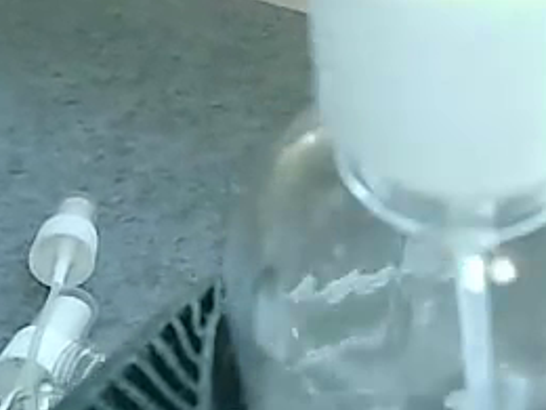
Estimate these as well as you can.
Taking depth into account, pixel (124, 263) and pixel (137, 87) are 12.4 cm apart.
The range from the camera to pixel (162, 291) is 34.6 cm.
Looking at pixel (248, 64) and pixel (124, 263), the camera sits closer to pixel (124, 263).
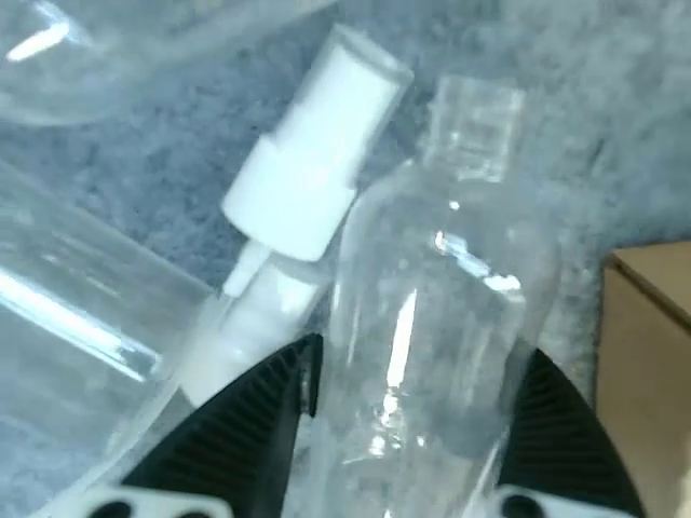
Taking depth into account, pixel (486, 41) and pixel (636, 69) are 3.0 cm apart.
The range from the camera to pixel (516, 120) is 9.9 cm.
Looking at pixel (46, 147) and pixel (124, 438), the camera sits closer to pixel (46, 147).
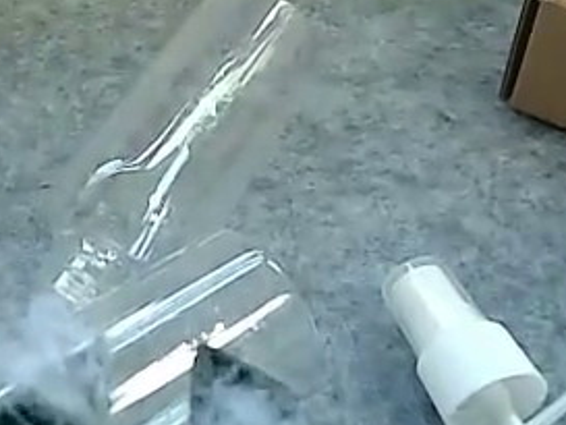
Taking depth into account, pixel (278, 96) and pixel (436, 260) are 8.1 cm apart.
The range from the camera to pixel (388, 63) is 31.8 cm.
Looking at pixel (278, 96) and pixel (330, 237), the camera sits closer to pixel (330, 237).
